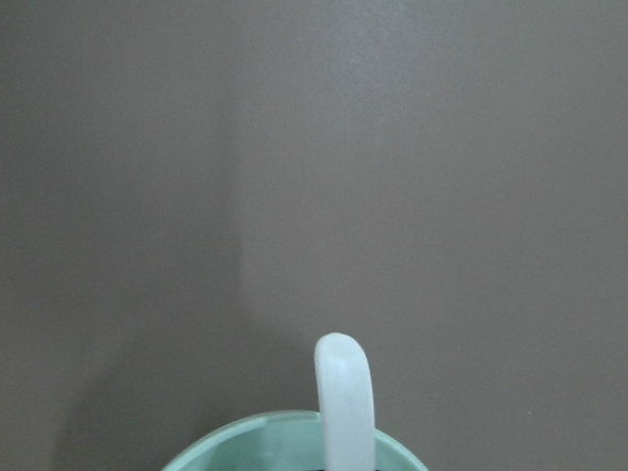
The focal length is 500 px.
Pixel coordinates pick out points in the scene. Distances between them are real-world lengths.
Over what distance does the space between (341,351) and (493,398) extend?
141mm

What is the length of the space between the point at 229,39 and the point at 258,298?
125 millimetres

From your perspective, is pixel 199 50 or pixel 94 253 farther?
pixel 199 50

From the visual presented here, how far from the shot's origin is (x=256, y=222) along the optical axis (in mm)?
234

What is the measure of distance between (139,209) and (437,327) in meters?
0.16

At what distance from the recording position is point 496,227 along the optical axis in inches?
10.52

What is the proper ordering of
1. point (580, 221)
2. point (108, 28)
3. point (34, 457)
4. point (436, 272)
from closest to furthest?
point (34, 457) → point (108, 28) → point (436, 272) → point (580, 221)

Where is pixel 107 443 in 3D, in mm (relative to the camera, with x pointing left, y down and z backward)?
(87, 88, -208)

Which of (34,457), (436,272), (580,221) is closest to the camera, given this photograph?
(34,457)

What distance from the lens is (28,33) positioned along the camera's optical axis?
21.6 cm

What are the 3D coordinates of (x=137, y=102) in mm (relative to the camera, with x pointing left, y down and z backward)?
(80, -60, -225)

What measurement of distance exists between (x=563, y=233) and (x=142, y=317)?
22.6cm

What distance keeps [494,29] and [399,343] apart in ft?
0.60

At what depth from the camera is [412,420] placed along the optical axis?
0.800ft

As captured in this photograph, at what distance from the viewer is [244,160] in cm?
23.5

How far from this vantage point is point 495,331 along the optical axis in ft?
0.86

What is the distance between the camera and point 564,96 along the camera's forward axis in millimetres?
287

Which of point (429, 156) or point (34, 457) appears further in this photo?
point (429, 156)

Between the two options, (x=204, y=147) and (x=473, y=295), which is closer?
(x=204, y=147)

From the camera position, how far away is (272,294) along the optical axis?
0.763ft

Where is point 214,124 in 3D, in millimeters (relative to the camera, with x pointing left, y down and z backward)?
(47, -52, -233)

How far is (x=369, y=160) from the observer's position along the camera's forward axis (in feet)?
0.83

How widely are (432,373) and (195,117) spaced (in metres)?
0.17
